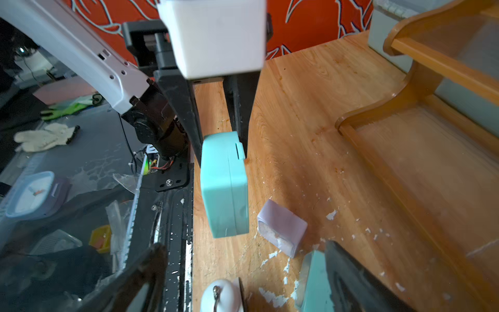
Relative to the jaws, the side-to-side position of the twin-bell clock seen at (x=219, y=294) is 2.4 centimetres left.
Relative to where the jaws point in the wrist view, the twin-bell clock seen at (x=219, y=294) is 9.6 centimetres down.
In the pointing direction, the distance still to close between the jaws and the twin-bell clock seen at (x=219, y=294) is 2.8 centimetres.
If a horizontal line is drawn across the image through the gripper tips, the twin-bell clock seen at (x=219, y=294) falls below it.
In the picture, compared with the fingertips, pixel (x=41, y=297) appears lower.
